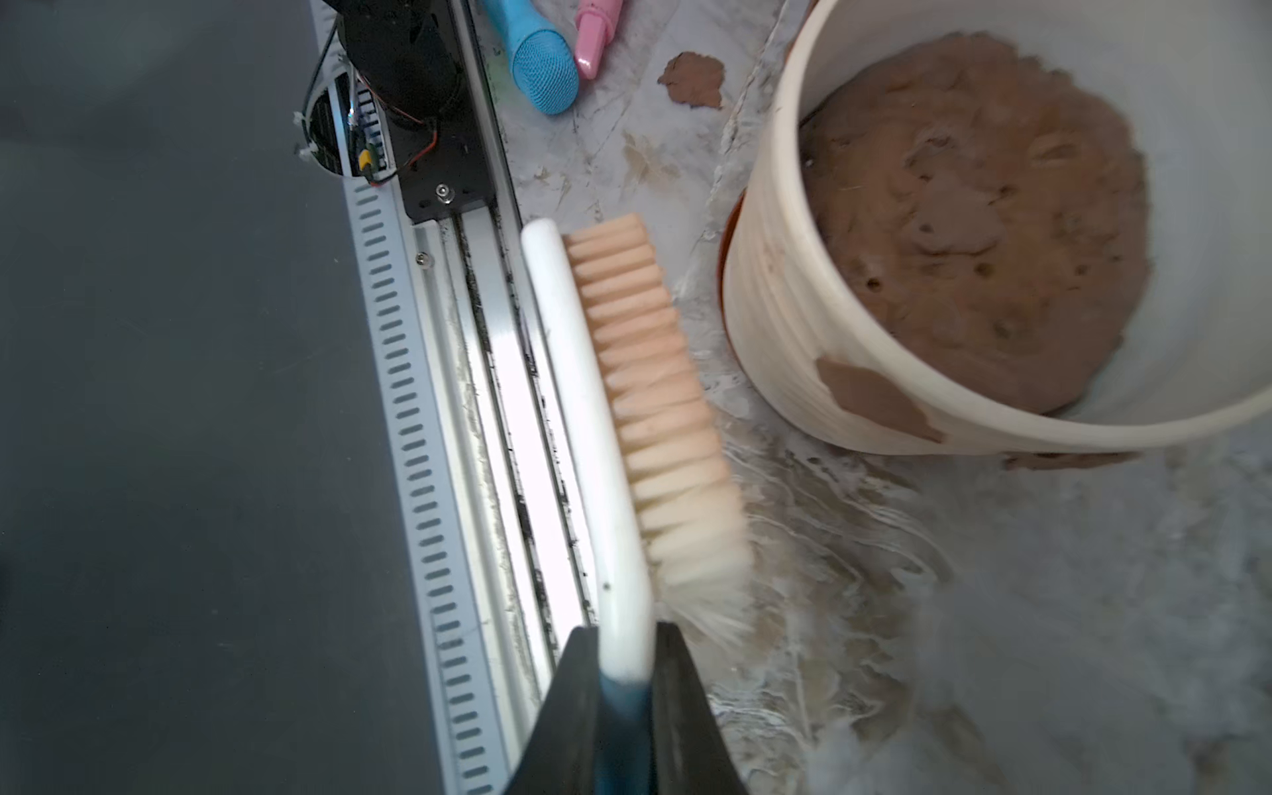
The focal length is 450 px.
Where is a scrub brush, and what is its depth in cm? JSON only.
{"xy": [664, 515], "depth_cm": 8.6}
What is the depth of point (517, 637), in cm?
30.3
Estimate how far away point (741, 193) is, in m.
0.34
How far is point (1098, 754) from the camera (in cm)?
27.4
